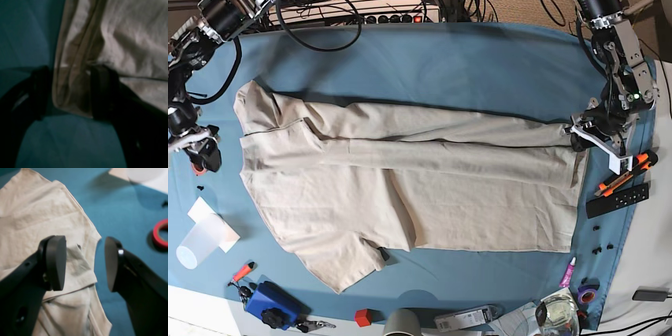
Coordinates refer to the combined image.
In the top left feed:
(1) Say which is nearer to the lens: the spot at (5, 31) or the shirt at pixel (156, 46).
Solution: the spot at (5, 31)
(2) Looking at this photo, what's the depth of the spot at (7, 70)? (Unit: centimeters)
Solution: about 10.4 centimeters
(3) What's the spatial distance between the spot at (142, 77) and the shirt at pixel (156, 46)? (Unit: centimeters)
Solution: about 3.3 centimeters
(4) Tell me how far into the scene the spot at (142, 77) sits, measured from the camera. (Unit: centimeters)
Solution: about 13.4 centimeters
(5) What's the depth of the spot at (155, 14) in this frame? (Unit: centimeters)
Solution: about 13.0 centimeters
(6) Can you tell how far the spot at (149, 83) is from the camera? (Unit: centimeters)
Solution: about 13.7 centimeters
